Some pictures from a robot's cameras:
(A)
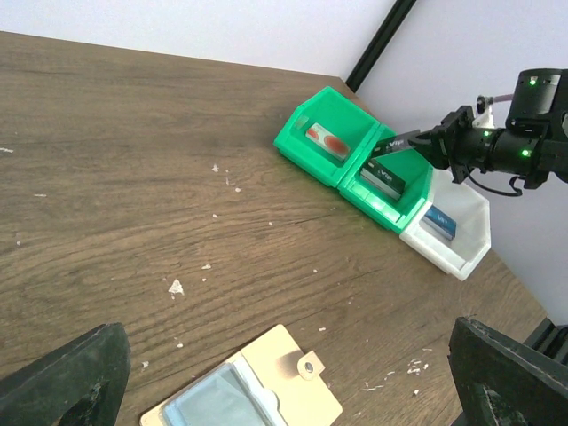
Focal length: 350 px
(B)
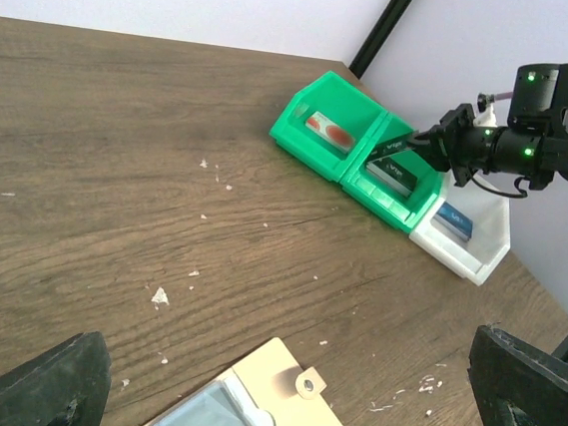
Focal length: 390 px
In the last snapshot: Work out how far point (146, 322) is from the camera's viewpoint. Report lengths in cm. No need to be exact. 33 cm
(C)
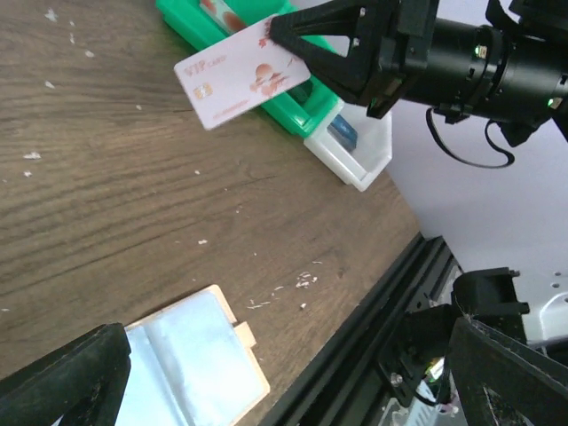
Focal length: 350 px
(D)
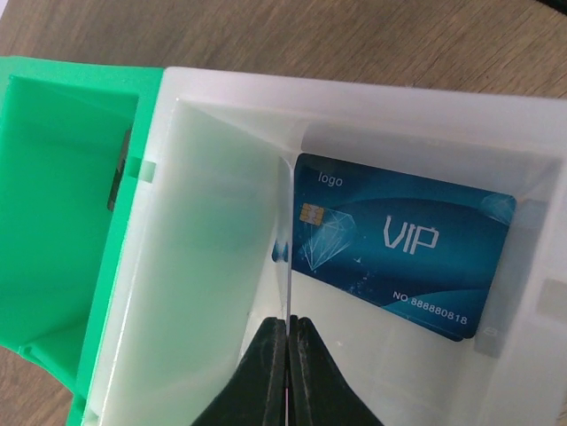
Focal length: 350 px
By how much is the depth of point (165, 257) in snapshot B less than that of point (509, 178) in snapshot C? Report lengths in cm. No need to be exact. 25 cm
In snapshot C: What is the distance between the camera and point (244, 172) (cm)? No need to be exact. 41 cm
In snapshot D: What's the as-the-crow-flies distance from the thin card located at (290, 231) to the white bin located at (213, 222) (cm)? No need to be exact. 4 cm
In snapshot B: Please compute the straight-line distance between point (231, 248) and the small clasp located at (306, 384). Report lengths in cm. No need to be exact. 16 cm
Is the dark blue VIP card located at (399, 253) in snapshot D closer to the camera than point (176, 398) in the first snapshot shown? yes
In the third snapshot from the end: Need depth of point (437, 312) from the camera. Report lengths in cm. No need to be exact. 50 cm
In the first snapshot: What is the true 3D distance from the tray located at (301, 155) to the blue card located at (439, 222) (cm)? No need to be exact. 29 cm
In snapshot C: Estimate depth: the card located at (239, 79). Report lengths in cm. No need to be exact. 25 cm
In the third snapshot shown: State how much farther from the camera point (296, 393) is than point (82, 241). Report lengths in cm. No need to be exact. 7 cm
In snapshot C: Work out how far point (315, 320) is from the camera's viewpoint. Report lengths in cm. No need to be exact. 38 cm
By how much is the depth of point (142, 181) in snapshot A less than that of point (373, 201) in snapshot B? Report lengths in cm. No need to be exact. 13 cm
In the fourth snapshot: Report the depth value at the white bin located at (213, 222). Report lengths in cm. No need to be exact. 13 cm
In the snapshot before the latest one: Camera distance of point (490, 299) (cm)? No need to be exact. 38 cm
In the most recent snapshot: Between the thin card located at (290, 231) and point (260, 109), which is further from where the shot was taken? the thin card located at (290, 231)
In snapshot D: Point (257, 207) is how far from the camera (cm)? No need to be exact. 15 cm
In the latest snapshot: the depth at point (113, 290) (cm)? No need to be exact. 12 cm
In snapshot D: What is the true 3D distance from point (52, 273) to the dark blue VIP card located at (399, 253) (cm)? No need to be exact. 20 cm
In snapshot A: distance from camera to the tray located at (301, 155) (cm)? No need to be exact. 54 cm
